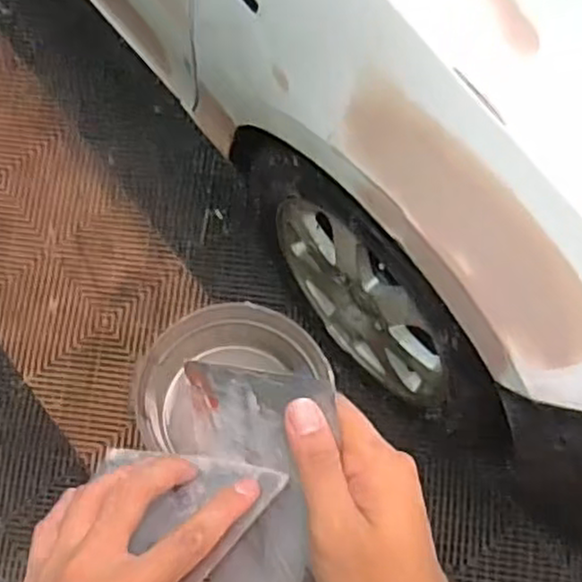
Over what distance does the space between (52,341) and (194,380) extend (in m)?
1.11

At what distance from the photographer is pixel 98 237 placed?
1489 mm

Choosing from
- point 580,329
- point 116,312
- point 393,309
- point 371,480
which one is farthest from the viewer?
point 116,312

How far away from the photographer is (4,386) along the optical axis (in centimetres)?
139.1

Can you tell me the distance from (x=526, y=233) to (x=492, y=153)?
0.09 m

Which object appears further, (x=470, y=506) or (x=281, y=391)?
(x=470, y=506)

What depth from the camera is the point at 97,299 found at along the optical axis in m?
1.44

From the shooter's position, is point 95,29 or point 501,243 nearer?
point 501,243

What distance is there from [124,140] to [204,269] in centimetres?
31.9

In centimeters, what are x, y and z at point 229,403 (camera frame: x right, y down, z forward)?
(-3.5, 6.3, 38.8)

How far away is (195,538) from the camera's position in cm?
33.1

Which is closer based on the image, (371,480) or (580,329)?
(371,480)

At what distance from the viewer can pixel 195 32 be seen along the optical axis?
952 mm

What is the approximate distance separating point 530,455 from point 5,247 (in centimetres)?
111.5

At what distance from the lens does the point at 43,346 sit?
4.634 ft

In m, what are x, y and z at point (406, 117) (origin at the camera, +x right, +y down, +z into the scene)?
(0.110, -0.166, 0.740)

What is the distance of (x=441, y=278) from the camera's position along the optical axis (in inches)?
32.06

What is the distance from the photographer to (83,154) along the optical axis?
5.035 ft

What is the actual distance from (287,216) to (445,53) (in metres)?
0.55

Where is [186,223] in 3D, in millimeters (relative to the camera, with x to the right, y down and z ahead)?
(-225, -137, 1503)

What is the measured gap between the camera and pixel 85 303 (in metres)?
1.44

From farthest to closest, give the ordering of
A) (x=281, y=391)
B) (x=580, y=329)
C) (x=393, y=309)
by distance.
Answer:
(x=393, y=309), (x=580, y=329), (x=281, y=391)

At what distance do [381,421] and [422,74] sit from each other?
0.83 metres
